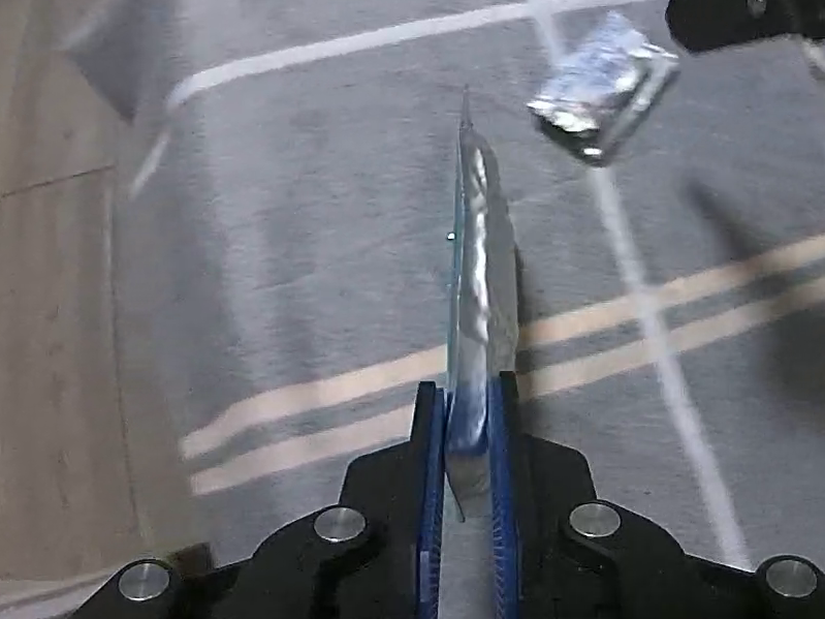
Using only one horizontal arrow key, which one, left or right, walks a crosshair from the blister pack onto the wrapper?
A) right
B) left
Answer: A
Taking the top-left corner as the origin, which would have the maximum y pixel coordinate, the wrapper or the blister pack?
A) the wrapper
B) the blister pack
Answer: B
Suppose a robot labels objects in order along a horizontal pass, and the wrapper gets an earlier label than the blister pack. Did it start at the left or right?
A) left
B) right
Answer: B
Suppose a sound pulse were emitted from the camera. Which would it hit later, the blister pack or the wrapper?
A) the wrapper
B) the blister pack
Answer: A
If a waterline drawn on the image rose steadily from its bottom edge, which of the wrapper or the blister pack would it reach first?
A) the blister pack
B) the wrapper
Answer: A
